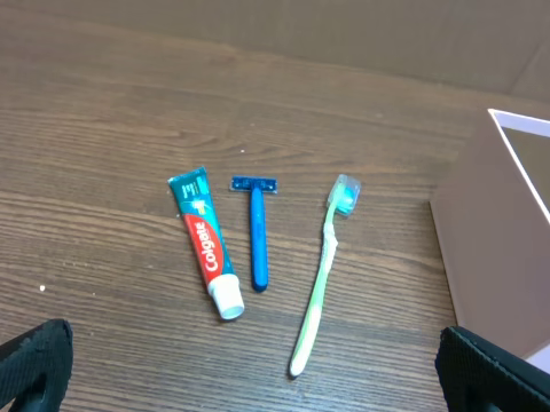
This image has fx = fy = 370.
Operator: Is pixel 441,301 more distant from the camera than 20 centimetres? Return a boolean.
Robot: True
